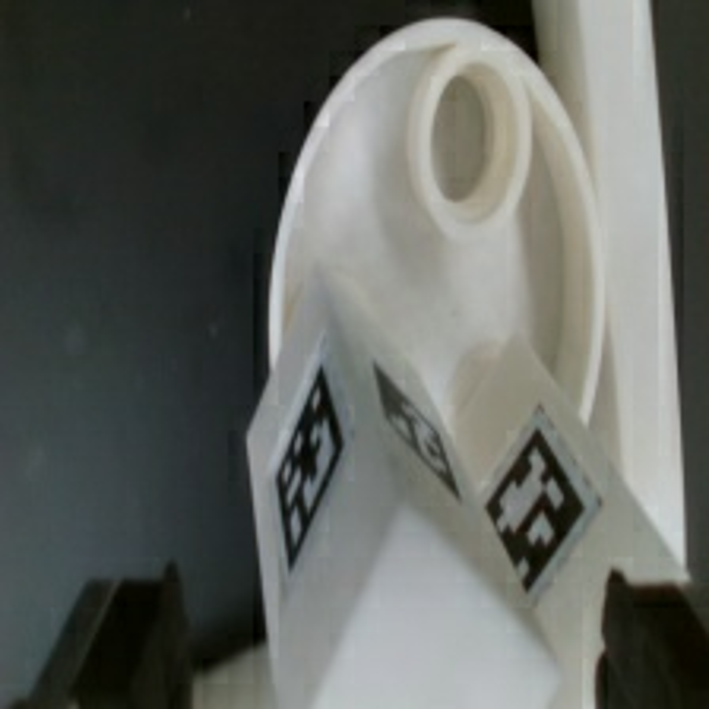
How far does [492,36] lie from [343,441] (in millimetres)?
78

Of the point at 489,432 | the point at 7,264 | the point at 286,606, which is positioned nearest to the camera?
the point at 286,606

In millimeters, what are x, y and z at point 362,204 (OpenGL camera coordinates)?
(1, 26, -159)

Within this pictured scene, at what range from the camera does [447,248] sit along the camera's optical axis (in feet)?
0.54

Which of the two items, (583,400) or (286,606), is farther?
(583,400)

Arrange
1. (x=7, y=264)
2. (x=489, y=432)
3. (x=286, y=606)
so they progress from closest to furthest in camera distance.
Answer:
1. (x=286, y=606)
2. (x=489, y=432)
3. (x=7, y=264)

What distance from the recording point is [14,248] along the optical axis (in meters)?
0.16

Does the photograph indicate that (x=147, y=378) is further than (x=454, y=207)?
Yes

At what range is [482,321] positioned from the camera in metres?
0.17

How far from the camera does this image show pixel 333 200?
15.7 centimetres

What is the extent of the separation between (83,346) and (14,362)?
2.3 cm

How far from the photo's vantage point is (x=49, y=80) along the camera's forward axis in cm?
15.6

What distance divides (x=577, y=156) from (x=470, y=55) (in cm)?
3.5

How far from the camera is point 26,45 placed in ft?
0.51

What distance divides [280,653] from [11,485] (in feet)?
0.43

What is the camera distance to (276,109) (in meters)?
0.16

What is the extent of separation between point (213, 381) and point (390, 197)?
0.07 metres

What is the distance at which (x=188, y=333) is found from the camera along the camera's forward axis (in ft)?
0.56

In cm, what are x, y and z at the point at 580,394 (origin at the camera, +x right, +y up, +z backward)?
(6.9, -0.8, -15.6)

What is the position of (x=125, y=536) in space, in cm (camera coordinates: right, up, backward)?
(-8.4, -3.8, -18.0)

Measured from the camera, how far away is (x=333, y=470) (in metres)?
0.10

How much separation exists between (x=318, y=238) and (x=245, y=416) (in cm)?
4.7

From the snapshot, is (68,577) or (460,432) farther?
(68,577)
